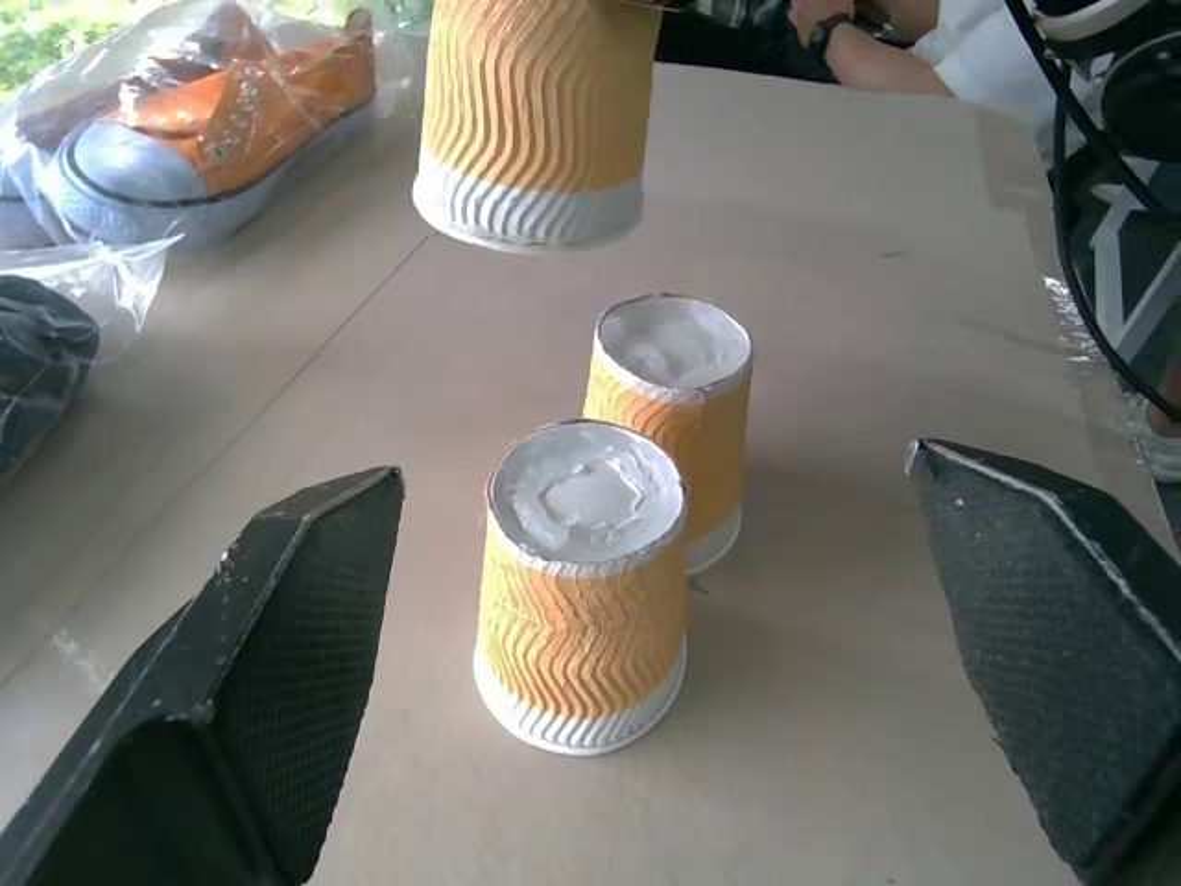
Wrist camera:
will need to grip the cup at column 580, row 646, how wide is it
5.8 centimeters

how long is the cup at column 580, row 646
10.0 centimeters

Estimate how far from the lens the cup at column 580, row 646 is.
19.6 centimeters

